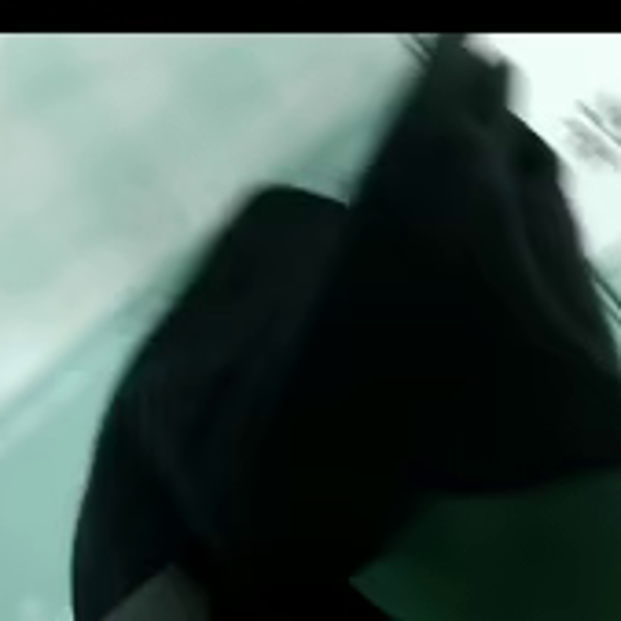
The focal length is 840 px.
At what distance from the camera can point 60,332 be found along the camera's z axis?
521 millimetres

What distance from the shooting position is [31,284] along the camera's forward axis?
52.4 centimetres

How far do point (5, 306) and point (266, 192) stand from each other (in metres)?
0.18

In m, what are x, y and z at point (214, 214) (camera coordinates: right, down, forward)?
(-0.057, -0.056, 0.502)

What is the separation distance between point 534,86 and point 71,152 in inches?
10.56

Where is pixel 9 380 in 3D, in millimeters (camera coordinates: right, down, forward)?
(-194, 44, 527)

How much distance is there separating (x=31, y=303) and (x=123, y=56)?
6.29 inches

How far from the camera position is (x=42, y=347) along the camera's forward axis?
52.3cm

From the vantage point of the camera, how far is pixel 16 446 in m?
0.53

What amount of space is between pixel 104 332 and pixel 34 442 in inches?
3.44

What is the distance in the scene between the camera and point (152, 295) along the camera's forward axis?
0.51 m

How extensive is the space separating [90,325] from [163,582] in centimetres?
38.4

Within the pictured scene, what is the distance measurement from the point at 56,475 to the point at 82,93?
0.24 meters

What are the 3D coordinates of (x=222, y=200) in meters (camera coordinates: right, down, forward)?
(-0.052, -0.065, 0.502)

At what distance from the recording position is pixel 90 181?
0.52 meters

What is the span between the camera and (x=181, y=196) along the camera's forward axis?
0.51 meters

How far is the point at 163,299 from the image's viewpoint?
20.07 inches

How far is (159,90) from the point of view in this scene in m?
0.51
